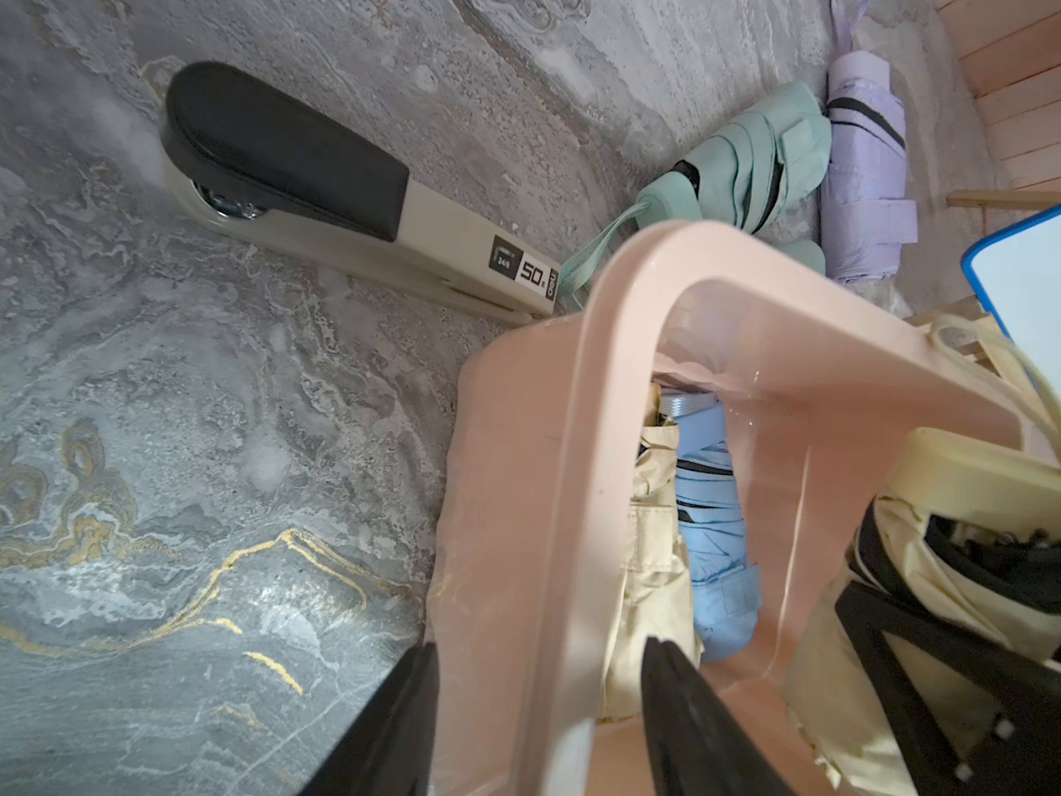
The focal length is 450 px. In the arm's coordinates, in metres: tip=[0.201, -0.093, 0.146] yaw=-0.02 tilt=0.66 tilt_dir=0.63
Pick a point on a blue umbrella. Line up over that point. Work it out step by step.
Blue umbrella: at (708, 518)
Where the gripper would land: (540, 660)
Error right in the picture ~ 0.173 m
Error up in the picture ~ -0.027 m (measured parallel to the ground, though from here the point appears above the landing spot)
Picture right, in the arm's axes = (cos(yaw), sin(yaw)) = (cos(-0.02), sin(-0.02)) = (1.000, -0.020)
Picture up, in the arm's axes = (-sin(yaw), cos(yaw)) = (0.020, 1.000)
Move = error right * picture right + error up * picture up = 0.173 * (1.000, -0.020) + (-0.027) * (0.020, 1.000) = (0.172, -0.030) m
Goal = tip + move = (0.201, -0.093) + (0.172, -0.030) = (0.373, -0.123) m
Length of the move = sqrt(0.172**2 + (-0.030)**2) = 0.175 m
Lined up already (within 0.02 m)? 0.175 >= 0.02, so no
